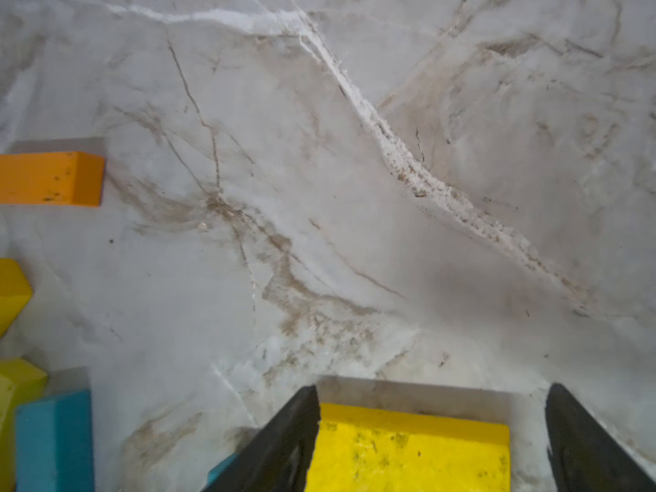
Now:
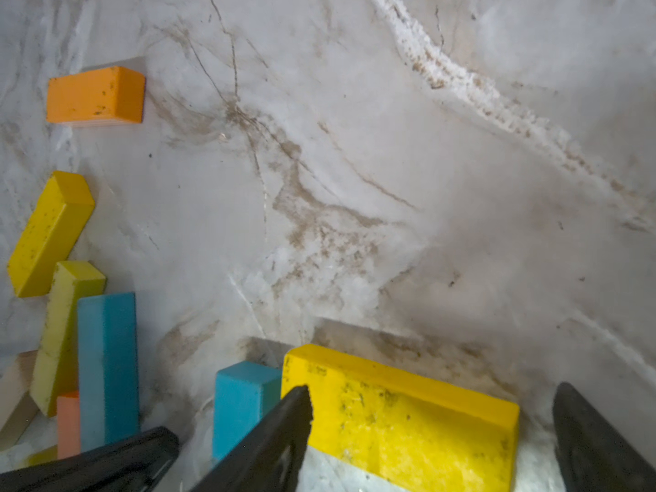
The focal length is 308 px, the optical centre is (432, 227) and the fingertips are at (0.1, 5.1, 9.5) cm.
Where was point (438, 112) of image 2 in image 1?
[422, 216]
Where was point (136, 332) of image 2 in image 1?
[92, 434]
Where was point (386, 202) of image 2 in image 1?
[379, 293]
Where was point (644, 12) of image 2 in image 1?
[575, 154]
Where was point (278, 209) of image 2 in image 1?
[268, 298]
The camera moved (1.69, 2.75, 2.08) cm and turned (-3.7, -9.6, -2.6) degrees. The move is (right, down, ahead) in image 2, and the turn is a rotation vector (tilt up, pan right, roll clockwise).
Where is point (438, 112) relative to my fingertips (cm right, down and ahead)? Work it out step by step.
Match in image 1: (422, 216)
Lens distortion: small, but non-square pixels can throw off triangulation
Estimated depth ≈ 11.6 cm
Right of the camera ≈ 0.2 cm
Down from the camera ≈ -4.1 cm
Offset = (right, down, depth) − fingertips = (0.2, -4.1, 11.6) − (0.1, 5.1, 9.5) = (0.1, -9.2, 2.1) cm
Between the fingers? no
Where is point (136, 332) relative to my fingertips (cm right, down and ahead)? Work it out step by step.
Match in image 1: (92, 434)
Lens distortion: small
With the camera's turn undone = (92, 434) rotated by (3.7, 9.6, 2.6) degrees = (192, 368)
Parallax in x = 192 − 136 = 56 px
Pixels from centre = 192 − 432 = -240 px
Depth = (focal length × move right − pixels from centre × move ahead) ÷ parallax = (308 × 1.69 − (-240) × 2.08) ÷ 56 = (520.52 − (-499.2)) ÷ 56 = 1019.72 ÷ 56 = 18.2 cm
Right of the camera ≈ -17.6 cm
Down from the camera ≈ 5.8 cm
Offset = (right, down, depth) − fingertips = (-17.6, 5.8, 18.2) − (0.1, 5.1, 9.5) = (-17.7, 0.7, 8.7) cm
Between the fingers? no
